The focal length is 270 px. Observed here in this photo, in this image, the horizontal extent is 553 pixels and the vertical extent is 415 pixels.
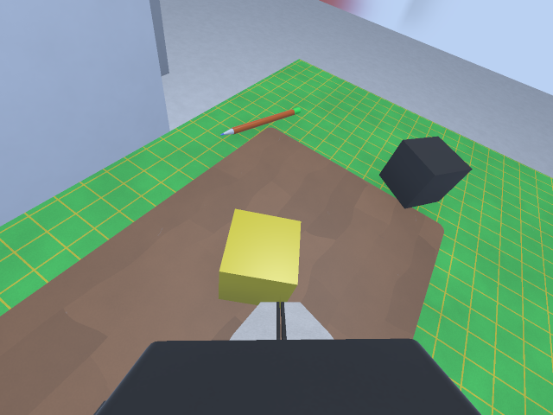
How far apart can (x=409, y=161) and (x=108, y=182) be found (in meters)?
0.261

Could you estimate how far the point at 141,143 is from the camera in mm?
707

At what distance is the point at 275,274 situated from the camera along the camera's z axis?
0.479ft

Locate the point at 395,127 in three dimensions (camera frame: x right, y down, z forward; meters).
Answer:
(0.156, -0.105, 0.350)

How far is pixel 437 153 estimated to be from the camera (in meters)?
0.243

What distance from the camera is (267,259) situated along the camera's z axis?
150 mm

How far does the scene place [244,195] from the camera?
23.2cm

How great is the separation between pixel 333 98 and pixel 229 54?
2410mm

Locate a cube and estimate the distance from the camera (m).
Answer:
(260, 258), 0.150 m

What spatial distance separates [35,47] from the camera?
422mm

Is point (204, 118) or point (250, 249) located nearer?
point (250, 249)

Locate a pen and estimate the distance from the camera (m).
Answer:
(262, 121), 0.294 m

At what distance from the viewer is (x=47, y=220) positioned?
7.35 inches

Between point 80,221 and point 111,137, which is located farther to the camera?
point 111,137

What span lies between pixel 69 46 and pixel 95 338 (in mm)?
534

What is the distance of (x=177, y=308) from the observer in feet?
0.547

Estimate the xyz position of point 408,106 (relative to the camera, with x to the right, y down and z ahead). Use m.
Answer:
(1.181, -0.902, 2.380)

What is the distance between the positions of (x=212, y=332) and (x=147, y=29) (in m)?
0.643

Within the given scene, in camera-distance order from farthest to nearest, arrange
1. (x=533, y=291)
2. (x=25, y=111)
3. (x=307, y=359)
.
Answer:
(x=25, y=111), (x=533, y=291), (x=307, y=359)
